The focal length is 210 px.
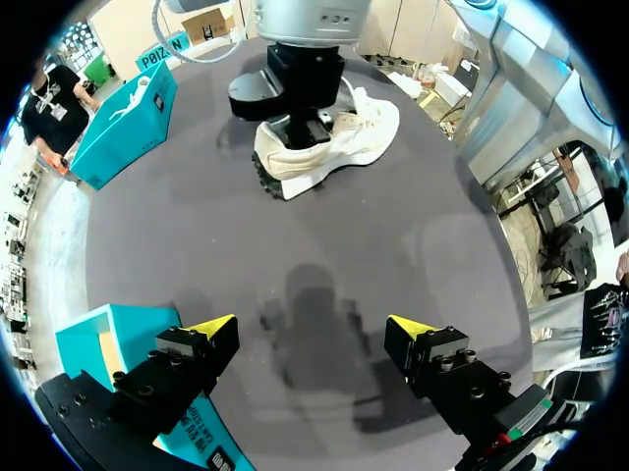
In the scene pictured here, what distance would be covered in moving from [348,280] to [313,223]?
0.326 feet

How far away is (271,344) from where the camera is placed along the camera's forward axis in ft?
0.854

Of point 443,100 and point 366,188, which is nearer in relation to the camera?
point 366,188

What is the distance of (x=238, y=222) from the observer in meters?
0.314

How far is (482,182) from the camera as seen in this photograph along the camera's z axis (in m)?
0.604

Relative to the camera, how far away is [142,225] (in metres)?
0.315

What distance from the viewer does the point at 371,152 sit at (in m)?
0.318

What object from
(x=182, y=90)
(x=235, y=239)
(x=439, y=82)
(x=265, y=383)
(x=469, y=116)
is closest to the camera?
(x=265, y=383)

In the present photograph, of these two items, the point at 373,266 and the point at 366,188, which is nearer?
the point at 373,266

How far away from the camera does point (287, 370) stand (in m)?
0.249

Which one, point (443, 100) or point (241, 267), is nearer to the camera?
point (241, 267)

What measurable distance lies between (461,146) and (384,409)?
84.6 cm

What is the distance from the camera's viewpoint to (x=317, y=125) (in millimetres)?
206

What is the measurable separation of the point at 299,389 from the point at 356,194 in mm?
312

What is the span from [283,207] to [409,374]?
28.5cm

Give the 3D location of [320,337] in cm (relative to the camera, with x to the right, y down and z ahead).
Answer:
(1.1, 13.3, 26.4)

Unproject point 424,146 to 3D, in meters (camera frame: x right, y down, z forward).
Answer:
(0.236, -0.199, 0.364)

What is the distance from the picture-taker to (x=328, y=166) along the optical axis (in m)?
0.313

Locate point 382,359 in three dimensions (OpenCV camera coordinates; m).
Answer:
(0.101, 0.172, 0.252)

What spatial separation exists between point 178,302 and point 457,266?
467mm

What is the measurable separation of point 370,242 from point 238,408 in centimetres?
33.4

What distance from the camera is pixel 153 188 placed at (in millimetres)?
339

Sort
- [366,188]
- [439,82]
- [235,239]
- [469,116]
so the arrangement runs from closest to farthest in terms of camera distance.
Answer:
[235,239]
[366,188]
[469,116]
[439,82]
